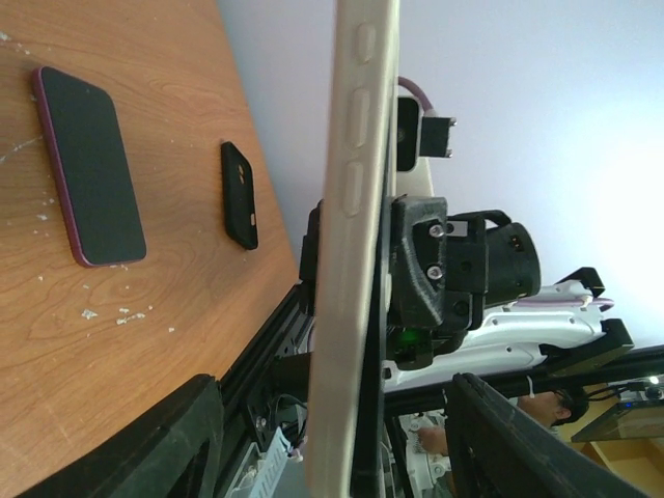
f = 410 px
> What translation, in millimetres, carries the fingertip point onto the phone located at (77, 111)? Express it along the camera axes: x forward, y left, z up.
(206, 190, 139)
